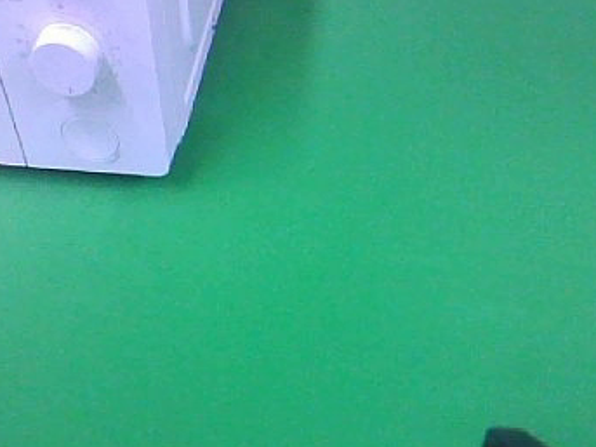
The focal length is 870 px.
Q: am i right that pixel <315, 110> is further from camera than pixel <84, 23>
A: Yes
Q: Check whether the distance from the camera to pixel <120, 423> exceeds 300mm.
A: Yes
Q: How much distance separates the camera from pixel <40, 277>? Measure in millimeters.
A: 488mm
